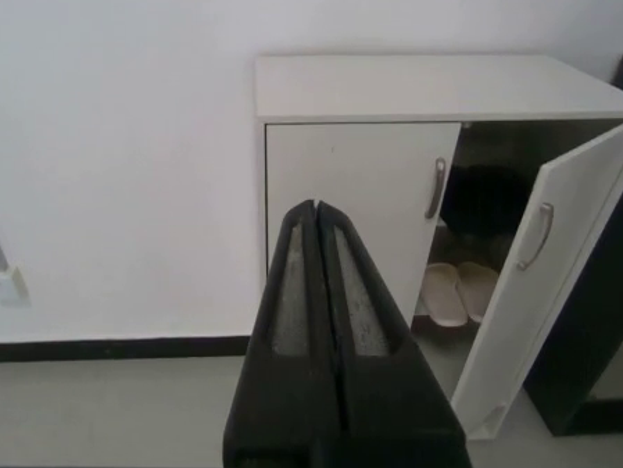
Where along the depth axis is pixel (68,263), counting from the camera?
Looking through the camera, pixel (68,263) is about 1059 mm away.

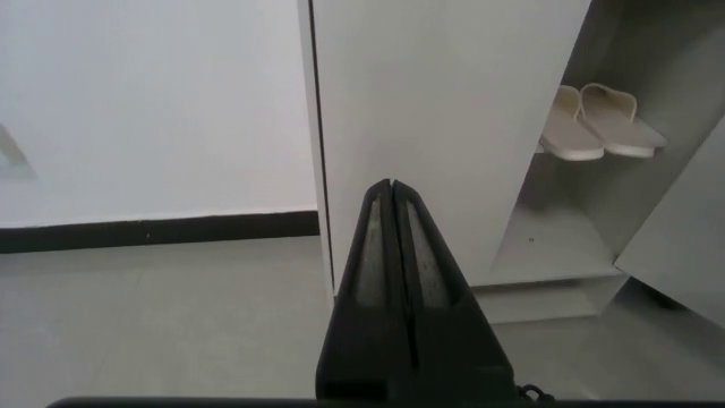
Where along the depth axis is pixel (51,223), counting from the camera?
Looking through the camera, pixel (51,223) is about 844 mm away.

